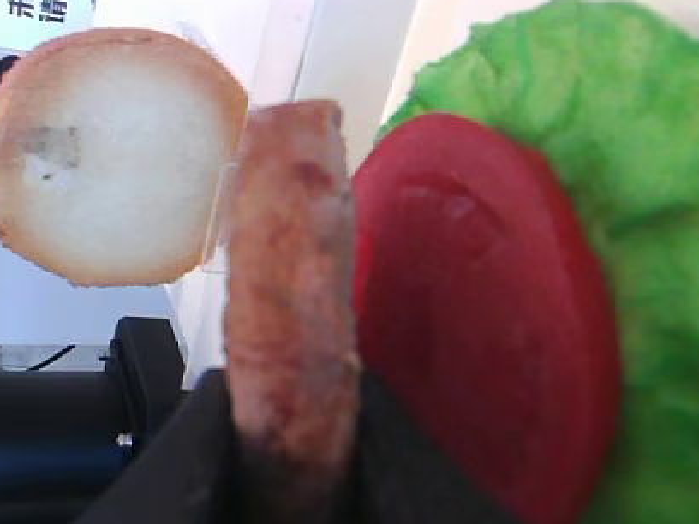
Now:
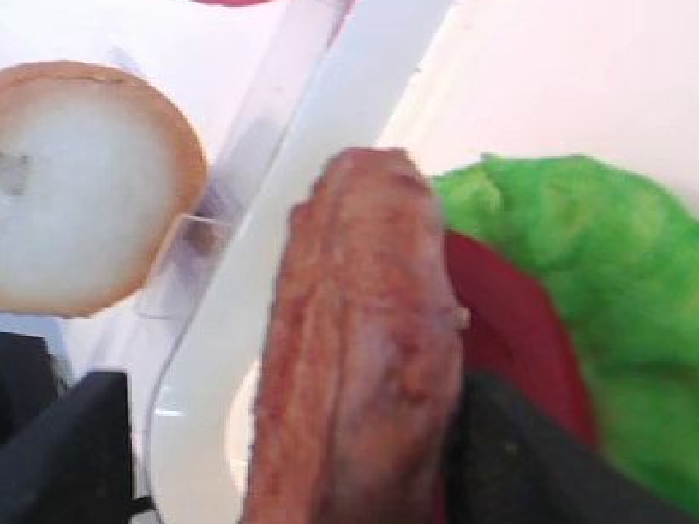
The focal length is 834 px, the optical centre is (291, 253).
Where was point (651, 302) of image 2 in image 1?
[650, 141]
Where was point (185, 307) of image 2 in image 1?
hidden
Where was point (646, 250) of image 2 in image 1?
[638, 84]
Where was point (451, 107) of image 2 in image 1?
out of view
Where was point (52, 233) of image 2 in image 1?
[115, 203]
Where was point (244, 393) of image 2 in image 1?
hidden
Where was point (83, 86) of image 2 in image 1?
[115, 50]
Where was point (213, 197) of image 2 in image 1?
hidden
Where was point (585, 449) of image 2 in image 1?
on the gripper
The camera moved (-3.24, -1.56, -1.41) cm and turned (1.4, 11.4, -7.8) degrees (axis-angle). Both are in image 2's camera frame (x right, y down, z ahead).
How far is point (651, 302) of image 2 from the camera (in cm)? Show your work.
In image 1: (650, 141)
Lens distortion: small
With the camera's turn undone = (650, 141) rotated by (-1.4, -11.4, 7.8) degrees = (476, 204)
Parallax in x = 476 − 651 = -175 px
Pixels from centre = 476 − 291 = 185 px
Depth = (focal length × move right − pixels from centre × move ahead) ÷ parallax = (834 × (-3.24) − 185 × (-1.41)) ÷ (-175) = (-2702.16 − (-260.85)) ÷ (-175) = -2441.31 ÷ (-175) = 14.0 cm
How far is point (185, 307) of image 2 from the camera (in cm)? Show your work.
In image 1: hidden, so can't triangulate
Depth by eye ≈ 31.4 cm
